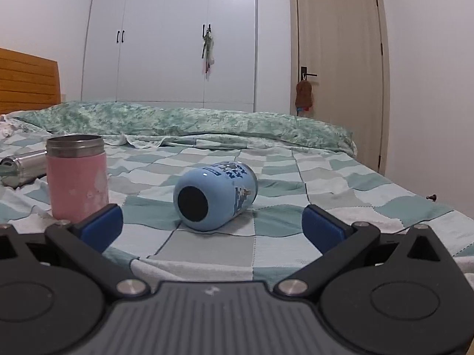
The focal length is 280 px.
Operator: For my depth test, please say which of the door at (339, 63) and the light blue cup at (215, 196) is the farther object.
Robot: the door
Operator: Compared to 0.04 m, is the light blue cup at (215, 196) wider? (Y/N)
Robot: Y
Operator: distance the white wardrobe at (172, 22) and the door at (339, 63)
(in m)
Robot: approximately 1.540 m
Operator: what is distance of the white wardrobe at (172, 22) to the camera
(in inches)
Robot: approximately 92.8 in
